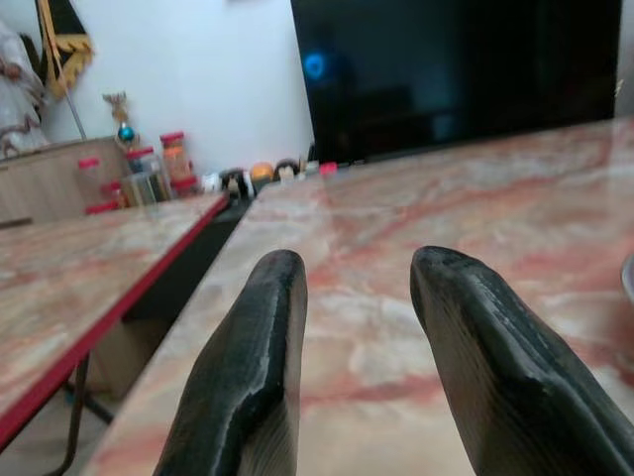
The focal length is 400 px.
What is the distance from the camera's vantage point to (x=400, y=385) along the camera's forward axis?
26.5 centimetres

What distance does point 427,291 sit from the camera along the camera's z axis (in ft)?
0.293

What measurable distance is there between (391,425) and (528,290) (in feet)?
0.603

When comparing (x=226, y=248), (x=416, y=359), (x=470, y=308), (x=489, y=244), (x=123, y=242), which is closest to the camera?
(x=470, y=308)

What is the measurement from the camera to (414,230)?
1.721 feet

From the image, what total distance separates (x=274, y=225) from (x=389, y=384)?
0.430 meters

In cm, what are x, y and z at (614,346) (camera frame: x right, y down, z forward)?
(19.2, 7.2, 26.0)

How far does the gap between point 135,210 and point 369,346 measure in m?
0.840

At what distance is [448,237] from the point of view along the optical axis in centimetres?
48.1

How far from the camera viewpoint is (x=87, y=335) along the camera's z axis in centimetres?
43.2

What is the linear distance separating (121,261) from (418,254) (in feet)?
2.083

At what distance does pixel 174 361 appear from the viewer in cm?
34.2

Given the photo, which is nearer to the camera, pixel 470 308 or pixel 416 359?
pixel 470 308

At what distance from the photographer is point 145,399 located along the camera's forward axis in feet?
0.997

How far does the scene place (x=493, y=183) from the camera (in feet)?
2.168

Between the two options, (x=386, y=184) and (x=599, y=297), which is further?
(x=386, y=184)

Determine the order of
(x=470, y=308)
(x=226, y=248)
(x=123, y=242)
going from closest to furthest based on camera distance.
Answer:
(x=470, y=308) < (x=226, y=248) < (x=123, y=242)

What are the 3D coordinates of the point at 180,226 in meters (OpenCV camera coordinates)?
(-0.263, -0.015, 0.780)

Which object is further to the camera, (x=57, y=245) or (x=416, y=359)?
(x=57, y=245)

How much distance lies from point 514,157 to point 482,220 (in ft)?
1.231

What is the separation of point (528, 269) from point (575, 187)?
0.279m

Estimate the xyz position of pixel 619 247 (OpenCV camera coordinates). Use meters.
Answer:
(0.288, 0.012, 0.382)

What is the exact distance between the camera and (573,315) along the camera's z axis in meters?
0.297
